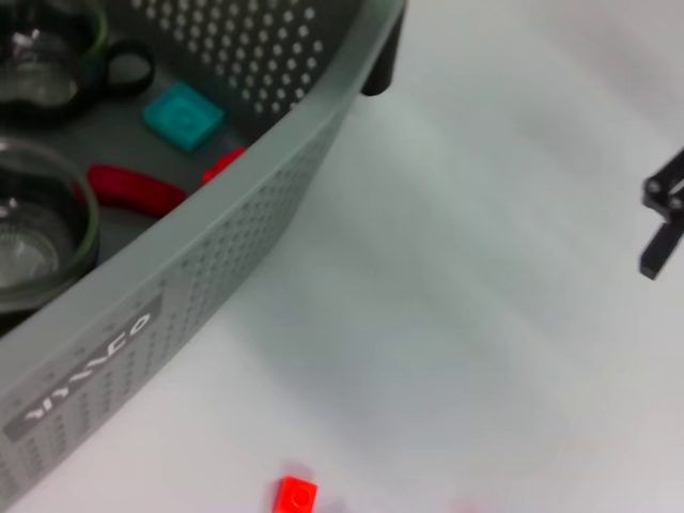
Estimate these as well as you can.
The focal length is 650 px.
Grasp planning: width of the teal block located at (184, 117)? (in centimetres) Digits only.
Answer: 3.4
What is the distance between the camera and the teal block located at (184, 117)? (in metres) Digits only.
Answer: 0.357
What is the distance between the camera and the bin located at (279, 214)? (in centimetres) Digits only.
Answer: 28.8
